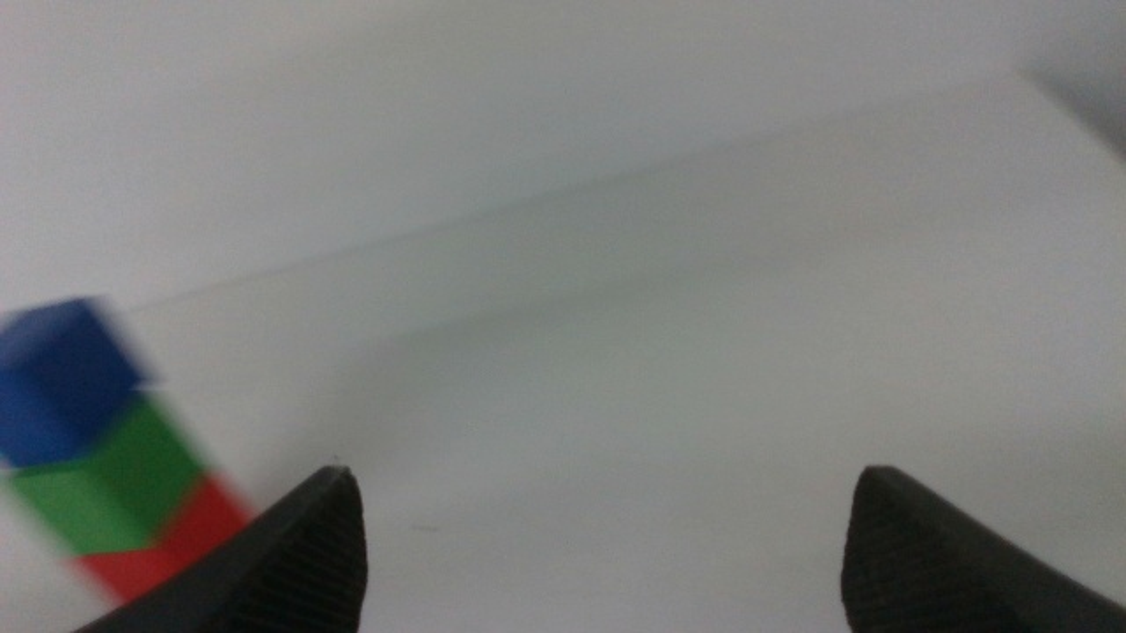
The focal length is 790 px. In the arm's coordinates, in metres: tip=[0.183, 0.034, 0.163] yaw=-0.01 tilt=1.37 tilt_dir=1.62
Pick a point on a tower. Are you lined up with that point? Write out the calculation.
Tower: at (106, 459)
Spot straight below the gripper: below the picture
Error right in the picture ≈ -0.226 m
Error up in the picture ≈ 0.161 m
Picture right, in the arm's axes = (cos(yaw), sin(yaw)) = (cos(-0.01), sin(-0.01)) = (1.000, -0.010)
Picture up, in the arm's axes = (-sin(yaw), cos(yaw)) = (0.010, 1.000)
Move = error right · picture right + error up · picture up = -0.226 · (1.000, -0.010) + 0.161 · (0.010, 1.000) = (-0.224, 0.163) m
Target = tip + move = (0.183, 0.034) + (-0.224, 0.163) = (-0.041, 0.197) m
Length of the move = √((-0.224)² + 0.163²) = 0.277 m
Lined up (within 0.02 m)? 0.277 ≥ 0.02, so no
